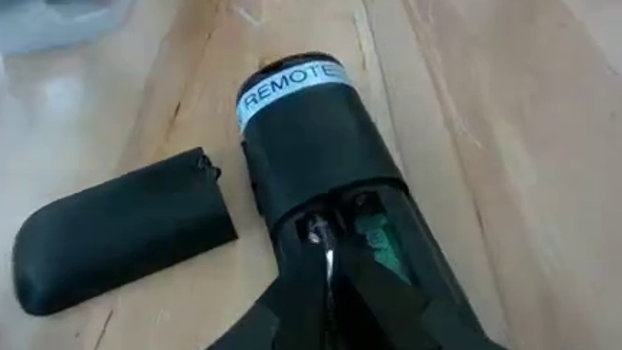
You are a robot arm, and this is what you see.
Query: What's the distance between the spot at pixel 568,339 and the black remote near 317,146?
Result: 8.1 cm
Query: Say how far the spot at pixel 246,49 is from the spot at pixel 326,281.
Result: 15.9 cm
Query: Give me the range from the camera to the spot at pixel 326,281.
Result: 8.4 cm
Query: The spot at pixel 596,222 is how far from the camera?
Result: 13.8 cm
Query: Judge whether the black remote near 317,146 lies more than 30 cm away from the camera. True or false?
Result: false
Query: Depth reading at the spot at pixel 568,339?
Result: 11.6 cm
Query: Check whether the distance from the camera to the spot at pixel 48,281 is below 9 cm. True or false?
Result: false
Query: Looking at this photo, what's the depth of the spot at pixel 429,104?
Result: 18.0 cm
